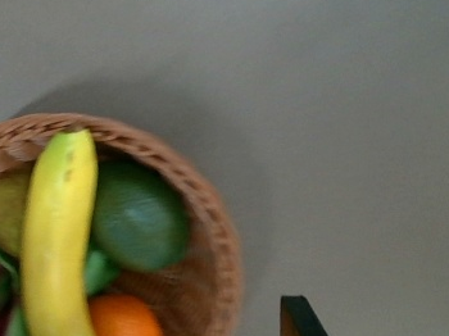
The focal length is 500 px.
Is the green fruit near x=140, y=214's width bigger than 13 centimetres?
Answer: nope
